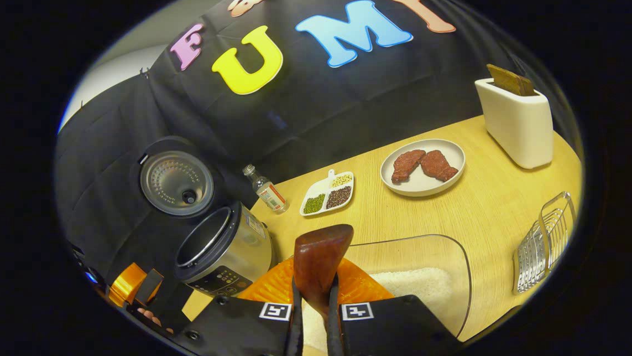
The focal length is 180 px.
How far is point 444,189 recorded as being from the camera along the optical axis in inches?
10.33

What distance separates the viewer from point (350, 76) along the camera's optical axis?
0.479m

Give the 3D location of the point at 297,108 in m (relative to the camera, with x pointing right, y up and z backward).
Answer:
(-0.066, 0.276, -0.579)

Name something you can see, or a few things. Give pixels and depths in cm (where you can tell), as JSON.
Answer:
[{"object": "wire rack", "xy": [542, 249]}, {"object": "clear container", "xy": [432, 277]}, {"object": "wooden spoon", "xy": [317, 261], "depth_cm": 7.6}, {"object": "wooden bench", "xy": [492, 210]}, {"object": "round plate", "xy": [422, 185], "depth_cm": 31.4}, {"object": "small bottle", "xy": [265, 190], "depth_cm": 50.6}]

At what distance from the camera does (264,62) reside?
483 millimetres

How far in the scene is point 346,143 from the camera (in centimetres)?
62.0

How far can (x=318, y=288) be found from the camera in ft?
0.256

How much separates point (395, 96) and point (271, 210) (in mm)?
615

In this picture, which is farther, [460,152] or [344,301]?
[460,152]

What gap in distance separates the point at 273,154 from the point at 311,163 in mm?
160

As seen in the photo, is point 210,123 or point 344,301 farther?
point 210,123

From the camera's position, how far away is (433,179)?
0.306m

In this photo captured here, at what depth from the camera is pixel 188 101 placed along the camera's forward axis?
59.2cm

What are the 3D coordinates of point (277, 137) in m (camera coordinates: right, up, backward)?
(-0.149, 0.176, -0.655)

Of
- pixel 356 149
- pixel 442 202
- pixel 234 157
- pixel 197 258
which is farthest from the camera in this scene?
pixel 234 157

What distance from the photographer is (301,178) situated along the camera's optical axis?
718 mm

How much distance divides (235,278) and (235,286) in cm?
2.3

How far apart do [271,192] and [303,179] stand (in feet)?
0.648
